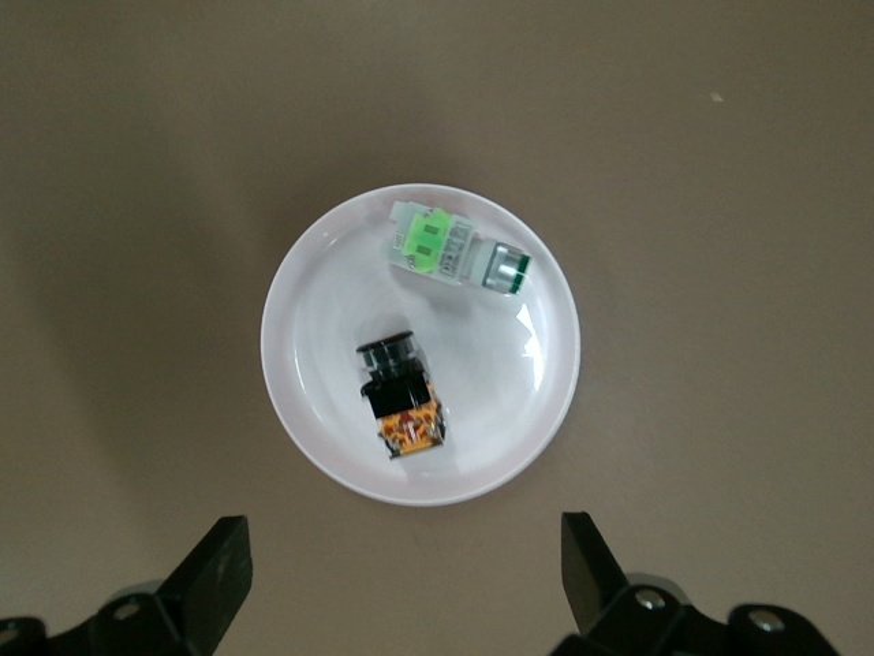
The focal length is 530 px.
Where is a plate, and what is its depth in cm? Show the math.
Position in the image: (501, 354)
Edges: (420, 185), (420, 504)
Span in the image = 504 - 185 = 319 px
Actual span ~ 18.5 cm
Depth = focal length * actual span / span in the image = 530 * 18.5 / 319 = 30.7 cm
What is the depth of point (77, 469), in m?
0.35
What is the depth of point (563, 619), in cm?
32.0
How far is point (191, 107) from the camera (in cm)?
32.6
